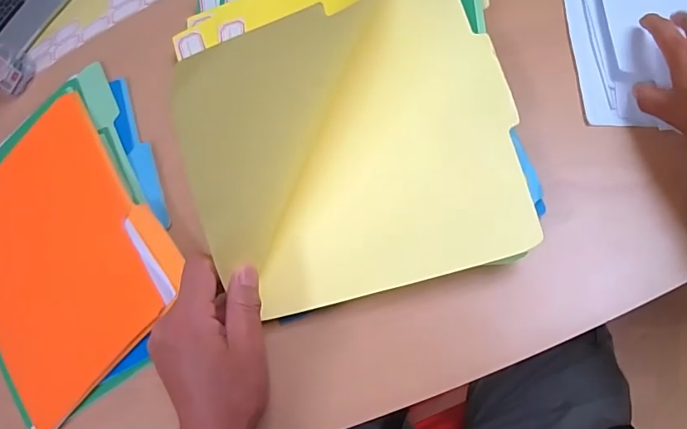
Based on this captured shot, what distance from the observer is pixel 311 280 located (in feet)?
1.26

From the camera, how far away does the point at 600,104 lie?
40.7cm

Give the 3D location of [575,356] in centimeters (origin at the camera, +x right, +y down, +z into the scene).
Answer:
(27.2, 16.8, 54.3)

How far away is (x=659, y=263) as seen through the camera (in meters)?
0.37

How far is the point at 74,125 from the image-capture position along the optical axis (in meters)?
0.49

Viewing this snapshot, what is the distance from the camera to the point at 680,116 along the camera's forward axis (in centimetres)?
32.8

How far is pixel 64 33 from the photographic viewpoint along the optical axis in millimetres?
567

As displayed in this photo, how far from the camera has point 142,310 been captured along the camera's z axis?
411 millimetres

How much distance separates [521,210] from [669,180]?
0.16m

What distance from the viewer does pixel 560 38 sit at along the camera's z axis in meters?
0.43

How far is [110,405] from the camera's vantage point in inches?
15.84

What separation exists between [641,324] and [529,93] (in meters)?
0.89

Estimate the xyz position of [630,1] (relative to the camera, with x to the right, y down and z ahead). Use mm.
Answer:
(273, -218, 416)

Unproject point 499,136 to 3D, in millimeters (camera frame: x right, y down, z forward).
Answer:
(117, -60, 374)
